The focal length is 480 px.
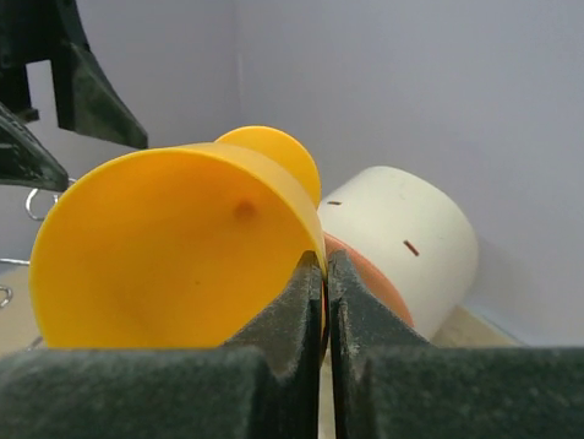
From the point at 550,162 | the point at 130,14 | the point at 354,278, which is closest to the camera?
the point at 354,278

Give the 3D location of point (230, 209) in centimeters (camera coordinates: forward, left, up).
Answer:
(18.5, 2.3, 0.4)

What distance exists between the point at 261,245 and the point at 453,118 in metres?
0.537

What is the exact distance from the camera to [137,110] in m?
0.901

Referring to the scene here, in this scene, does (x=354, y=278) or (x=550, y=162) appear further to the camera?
(x=550, y=162)

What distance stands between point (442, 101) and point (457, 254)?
21.8 cm

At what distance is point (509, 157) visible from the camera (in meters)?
0.607

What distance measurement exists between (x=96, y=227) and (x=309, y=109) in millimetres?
769

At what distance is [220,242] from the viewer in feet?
0.612

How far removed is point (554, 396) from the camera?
0.031m

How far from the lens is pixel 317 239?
0.469ft

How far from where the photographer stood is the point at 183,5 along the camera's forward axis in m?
0.843

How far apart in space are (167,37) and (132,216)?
2.579 ft

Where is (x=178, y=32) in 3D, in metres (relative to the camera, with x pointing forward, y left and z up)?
(0.867, 0.203, 0.335)

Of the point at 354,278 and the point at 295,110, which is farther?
the point at 295,110

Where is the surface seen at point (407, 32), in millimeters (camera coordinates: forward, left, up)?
(643, -158, 257)

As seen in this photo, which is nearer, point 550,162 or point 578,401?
point 578,401

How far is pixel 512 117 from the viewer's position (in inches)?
22.77

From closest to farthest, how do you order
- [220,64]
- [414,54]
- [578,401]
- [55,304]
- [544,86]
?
1. [578,401]
2. [55,304]
3. [544,86]
4. [414,54]
5. [220,64]

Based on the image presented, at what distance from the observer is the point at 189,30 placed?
87.6cm

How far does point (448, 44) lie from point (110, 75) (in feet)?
1.829

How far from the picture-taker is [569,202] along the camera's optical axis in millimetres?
570

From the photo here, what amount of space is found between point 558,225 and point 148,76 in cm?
71.5
